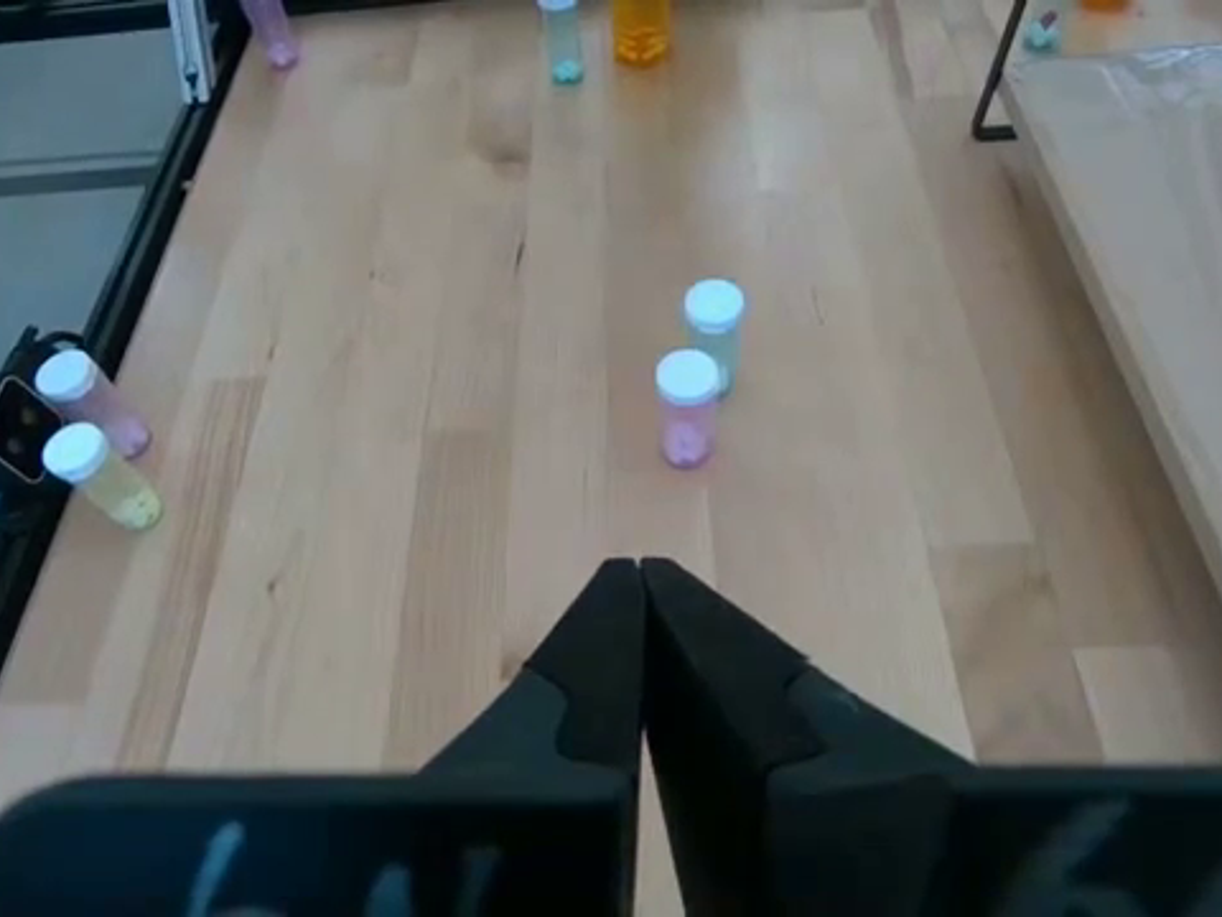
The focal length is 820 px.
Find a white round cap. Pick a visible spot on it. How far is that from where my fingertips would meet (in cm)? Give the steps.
Where the fingertips would meet: pixel (650, 588), depth ~ 10.9 cm
White round cap: pixel (77, 447), depth ~ 36.6 cm
Forward = object depth - fingertip depth = 36.6 - 10.9 = 25.7 cm
Right of the fingertips ~ -23.2 cm
Down from the fingertips ~ -1.9 cm
Straight-line distance = sqrt(forward**2 + right**2 + down**2) = sqrt(25.7**2 + (-23.2)**2 + (-1.9)**2) = 34.7 cm
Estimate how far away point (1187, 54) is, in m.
0.457
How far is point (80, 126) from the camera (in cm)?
215.3
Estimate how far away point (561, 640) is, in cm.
7.8
